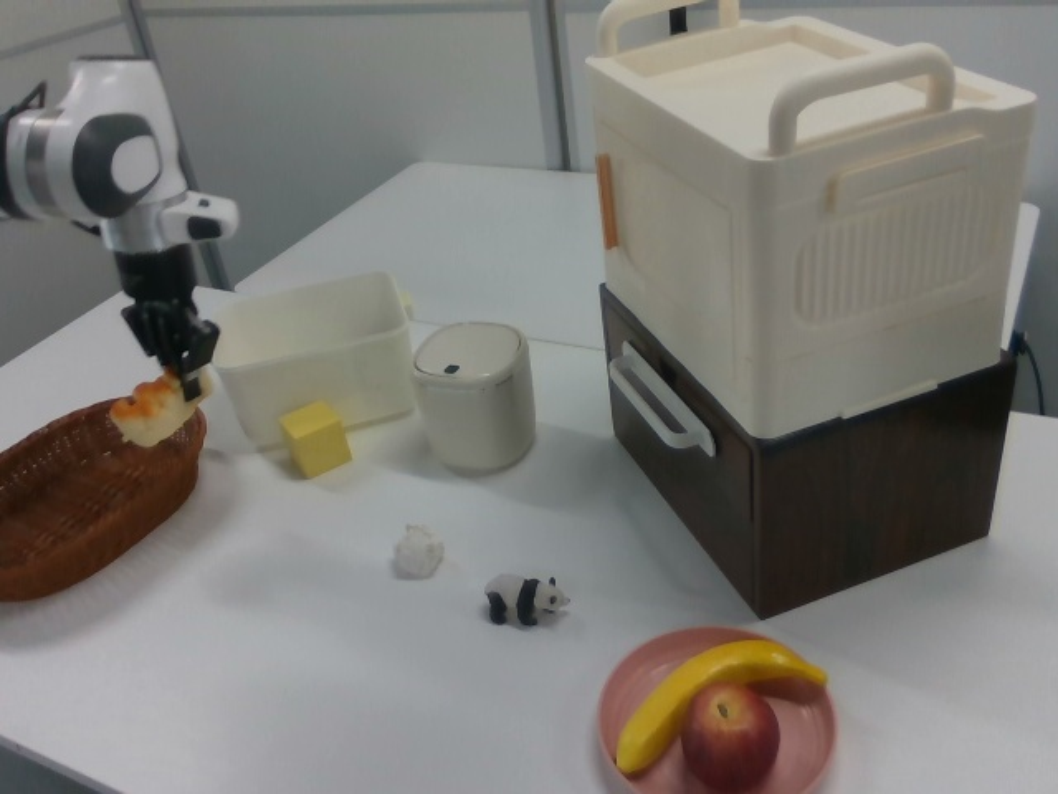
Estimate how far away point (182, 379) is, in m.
1.088
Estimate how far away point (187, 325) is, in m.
1.047
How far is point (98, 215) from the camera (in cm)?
89.5
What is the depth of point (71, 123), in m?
0.863
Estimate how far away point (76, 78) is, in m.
0.907
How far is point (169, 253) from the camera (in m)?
1.016
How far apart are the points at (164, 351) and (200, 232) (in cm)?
15.8
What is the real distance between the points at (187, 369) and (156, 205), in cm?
18.8
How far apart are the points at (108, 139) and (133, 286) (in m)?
0.189
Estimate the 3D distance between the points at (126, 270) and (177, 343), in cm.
9.8
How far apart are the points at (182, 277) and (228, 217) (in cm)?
8.1
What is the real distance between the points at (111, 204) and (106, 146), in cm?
5.1
